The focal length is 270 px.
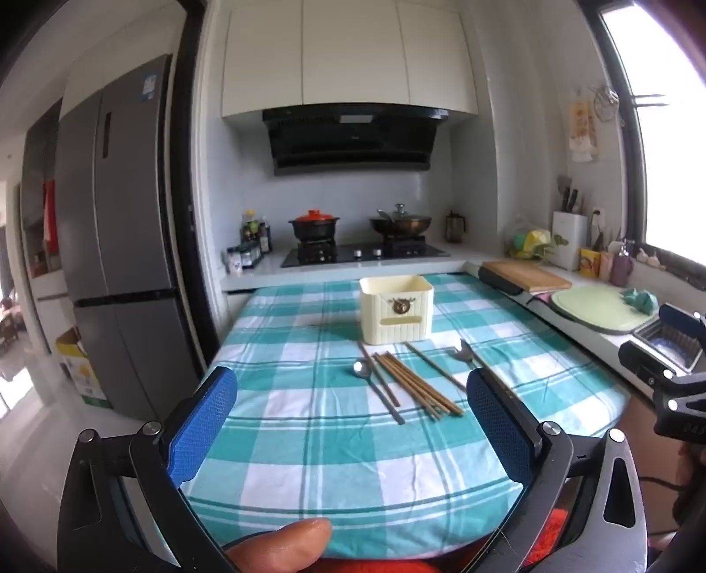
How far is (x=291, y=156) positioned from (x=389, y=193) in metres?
0.614

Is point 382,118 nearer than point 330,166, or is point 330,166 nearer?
point 382,118

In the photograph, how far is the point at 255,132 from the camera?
1.329m

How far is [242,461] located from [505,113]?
1.593m

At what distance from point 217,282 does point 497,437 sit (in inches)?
42.93

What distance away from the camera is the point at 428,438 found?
0.346 metres

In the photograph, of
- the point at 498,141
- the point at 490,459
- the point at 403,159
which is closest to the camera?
the point at 490,459

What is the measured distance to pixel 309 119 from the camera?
3.585 ft

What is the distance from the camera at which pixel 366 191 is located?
152.3cm

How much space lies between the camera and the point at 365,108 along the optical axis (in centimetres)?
104.7

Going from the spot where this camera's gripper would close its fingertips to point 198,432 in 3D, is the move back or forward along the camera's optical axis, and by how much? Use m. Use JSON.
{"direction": "back", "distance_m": 0.056}

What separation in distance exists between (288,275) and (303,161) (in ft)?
2.313

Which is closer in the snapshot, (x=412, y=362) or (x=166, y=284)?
(x=412, y=362)

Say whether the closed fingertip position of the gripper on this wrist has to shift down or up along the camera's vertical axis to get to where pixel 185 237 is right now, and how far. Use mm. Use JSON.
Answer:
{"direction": "up", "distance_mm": 238}

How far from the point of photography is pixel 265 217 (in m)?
1.500

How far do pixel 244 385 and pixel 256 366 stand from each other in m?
0.064

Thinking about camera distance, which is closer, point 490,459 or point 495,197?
point 490,459

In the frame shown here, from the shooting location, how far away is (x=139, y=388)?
1.073 m

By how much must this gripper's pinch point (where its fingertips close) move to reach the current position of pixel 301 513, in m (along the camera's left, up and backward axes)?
(0.058, -0.226, -0.107)

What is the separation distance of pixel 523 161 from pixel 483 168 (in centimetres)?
22.6

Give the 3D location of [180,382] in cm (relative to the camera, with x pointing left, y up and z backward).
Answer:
(81.9, -43.5, -107.2)

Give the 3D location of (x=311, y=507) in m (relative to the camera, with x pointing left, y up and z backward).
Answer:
(0.047, -0.256, -0.247)

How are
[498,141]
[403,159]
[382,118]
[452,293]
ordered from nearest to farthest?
[452,293], [498,141], [382,118], [403,159]

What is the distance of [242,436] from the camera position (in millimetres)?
359

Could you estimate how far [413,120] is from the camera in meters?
1.170

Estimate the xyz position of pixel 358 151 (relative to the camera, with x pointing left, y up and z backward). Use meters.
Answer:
(-0.040, 0.752, -1.321)

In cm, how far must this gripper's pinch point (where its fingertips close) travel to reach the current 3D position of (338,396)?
36.1
